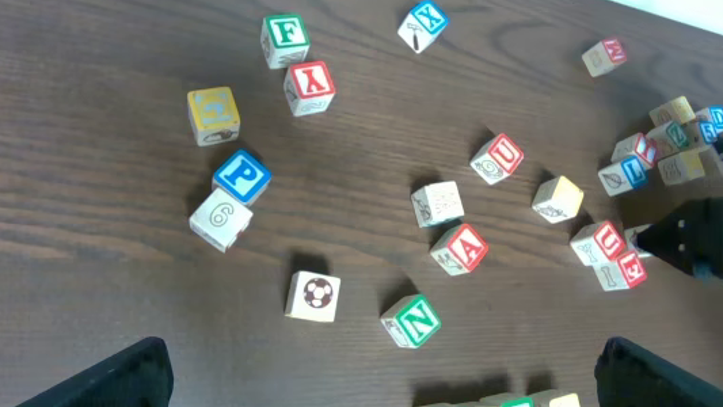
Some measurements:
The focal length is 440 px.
Between the surface at (x=345, y=159) and the surface at (x=61, y=354), the one lying at greater depth is the surface at (x=345, y=159).
The distance from the camera to the surface at (x=33, y=181) comes out to 0.297 metres.
The surface at (x=158, y=87) is at a depth of 0.340 metres.
Between the surface at (x=15, y=349) and the surface at (x=505, y=124), the more distant from the lens is the surface at (x=505, y=124).
The surface at (x=653, y=7) is at a depth of 0.575 metres.
A straight line from the surface at (x=505, y=124) to the surface at (x=15, y=349) would be 0.428 metres long.
The distance of the surface at (x=33, y=181) from the surface at (x=653, y=7) is about 0.715 metres.
